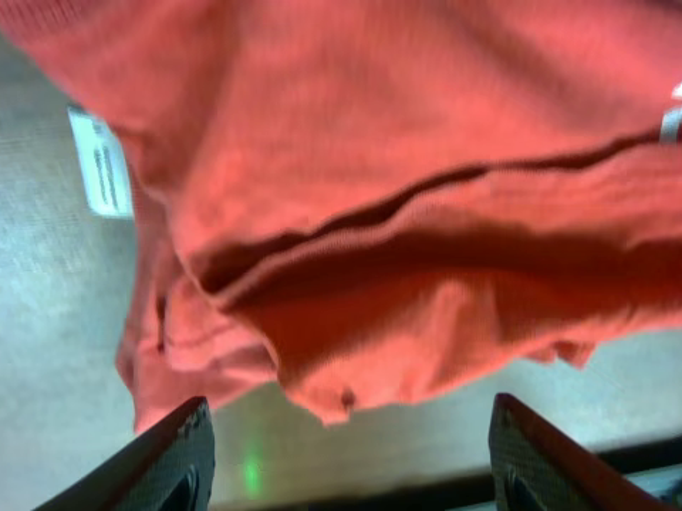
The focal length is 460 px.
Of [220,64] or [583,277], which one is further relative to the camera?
[583,277]

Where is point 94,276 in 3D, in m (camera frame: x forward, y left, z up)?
(0.165, 0.087, -0.007)

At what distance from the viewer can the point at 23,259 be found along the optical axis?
0.512 feet

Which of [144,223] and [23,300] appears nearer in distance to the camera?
[144,223]

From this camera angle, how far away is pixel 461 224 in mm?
147

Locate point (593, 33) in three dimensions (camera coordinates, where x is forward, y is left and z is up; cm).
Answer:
(10.7, -6.0, 5.3)

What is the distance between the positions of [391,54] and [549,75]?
4.2 cm

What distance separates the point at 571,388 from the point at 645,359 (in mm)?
45

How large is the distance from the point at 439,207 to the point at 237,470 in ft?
0.730

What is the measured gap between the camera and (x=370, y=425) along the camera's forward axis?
0.872 ft

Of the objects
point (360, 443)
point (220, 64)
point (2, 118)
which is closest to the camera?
point (220, 64)

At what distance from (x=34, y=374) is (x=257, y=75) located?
0.559ft

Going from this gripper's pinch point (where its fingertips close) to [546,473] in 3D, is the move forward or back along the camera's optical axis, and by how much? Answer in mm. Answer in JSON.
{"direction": "back", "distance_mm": 27}

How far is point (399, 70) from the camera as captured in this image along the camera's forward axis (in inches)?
4.21

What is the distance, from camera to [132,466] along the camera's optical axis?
0.216ft

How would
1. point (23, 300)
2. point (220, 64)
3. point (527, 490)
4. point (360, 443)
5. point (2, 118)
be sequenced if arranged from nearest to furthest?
point (527, 490), point (220, 64), point (2, 118), point (23, 300), point (360, 443)

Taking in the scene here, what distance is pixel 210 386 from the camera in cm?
18.2

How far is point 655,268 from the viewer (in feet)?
0.547

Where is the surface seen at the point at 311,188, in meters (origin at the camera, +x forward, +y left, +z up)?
(0.123, 0.008, 0.018)

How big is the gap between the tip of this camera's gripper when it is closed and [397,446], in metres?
0.217

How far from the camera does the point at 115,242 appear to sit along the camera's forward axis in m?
0.157

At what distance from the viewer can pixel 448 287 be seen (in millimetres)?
147

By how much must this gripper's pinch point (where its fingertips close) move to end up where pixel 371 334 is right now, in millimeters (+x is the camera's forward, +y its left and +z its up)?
(49, -8, 9)

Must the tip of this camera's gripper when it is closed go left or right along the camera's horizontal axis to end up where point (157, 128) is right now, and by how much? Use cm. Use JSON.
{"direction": "left", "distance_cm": 4.7}

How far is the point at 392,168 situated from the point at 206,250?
57 mm

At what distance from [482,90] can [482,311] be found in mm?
72

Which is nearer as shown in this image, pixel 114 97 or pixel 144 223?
pixel 114 97
